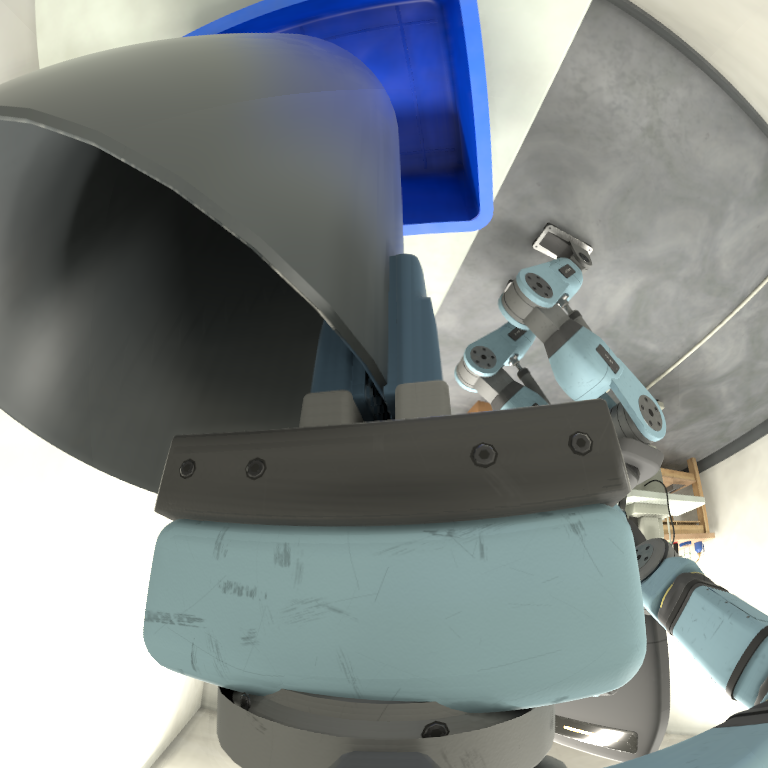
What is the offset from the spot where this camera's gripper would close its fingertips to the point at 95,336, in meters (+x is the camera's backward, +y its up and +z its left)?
(-0.096, 0.007, 0.220)

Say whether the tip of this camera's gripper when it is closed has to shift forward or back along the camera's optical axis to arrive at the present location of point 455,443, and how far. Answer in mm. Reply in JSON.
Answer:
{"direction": "back", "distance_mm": 63}

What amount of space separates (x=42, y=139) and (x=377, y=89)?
21.3 centimetres

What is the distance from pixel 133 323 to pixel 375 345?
0.268 meters

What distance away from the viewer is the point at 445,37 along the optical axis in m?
0.282

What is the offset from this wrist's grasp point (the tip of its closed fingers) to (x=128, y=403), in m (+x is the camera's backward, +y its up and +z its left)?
(-0.111, -0.044, 0.195)

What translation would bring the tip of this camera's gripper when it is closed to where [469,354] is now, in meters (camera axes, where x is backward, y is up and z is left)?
(-1.066, 0.066, -0.275)

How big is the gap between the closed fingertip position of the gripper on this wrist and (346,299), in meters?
0.058

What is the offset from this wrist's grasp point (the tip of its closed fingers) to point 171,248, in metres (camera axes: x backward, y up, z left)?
(-0.161, 0.094, 0.196)

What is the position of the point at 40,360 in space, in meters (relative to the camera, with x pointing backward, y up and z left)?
(-0.181, 0.016, 0.236)

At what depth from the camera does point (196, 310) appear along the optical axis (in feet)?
0.972

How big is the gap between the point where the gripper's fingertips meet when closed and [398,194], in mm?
73

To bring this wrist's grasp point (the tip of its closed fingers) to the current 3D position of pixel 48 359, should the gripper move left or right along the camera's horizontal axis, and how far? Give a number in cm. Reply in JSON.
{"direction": "left", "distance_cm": 23.6}

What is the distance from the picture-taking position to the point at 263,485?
0.067m

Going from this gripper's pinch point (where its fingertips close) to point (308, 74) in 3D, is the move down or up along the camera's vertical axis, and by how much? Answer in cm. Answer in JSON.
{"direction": "up", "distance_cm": 9.2}

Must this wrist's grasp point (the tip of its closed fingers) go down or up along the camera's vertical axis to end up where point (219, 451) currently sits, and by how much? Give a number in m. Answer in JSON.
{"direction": "down", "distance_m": 0.044}

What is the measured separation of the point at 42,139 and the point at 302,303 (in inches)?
9.41

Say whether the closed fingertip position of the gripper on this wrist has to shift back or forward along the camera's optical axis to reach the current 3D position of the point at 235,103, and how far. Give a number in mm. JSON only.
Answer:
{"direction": "back", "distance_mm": 64}

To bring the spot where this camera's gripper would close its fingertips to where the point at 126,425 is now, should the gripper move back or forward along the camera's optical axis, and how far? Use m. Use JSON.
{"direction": "forward", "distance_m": 0.105}

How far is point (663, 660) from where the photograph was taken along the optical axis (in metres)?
0.457
